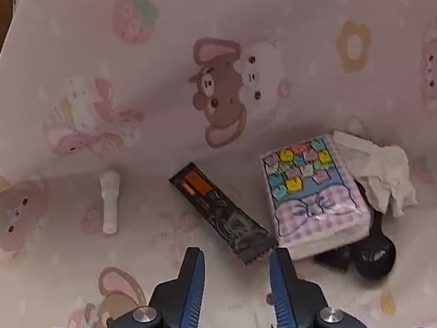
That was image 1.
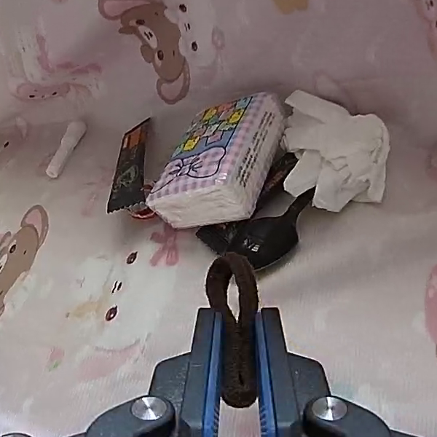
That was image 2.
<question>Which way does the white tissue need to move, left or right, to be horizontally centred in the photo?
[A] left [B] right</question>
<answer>A</answer>
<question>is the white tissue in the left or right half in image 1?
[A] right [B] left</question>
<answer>A</answer>
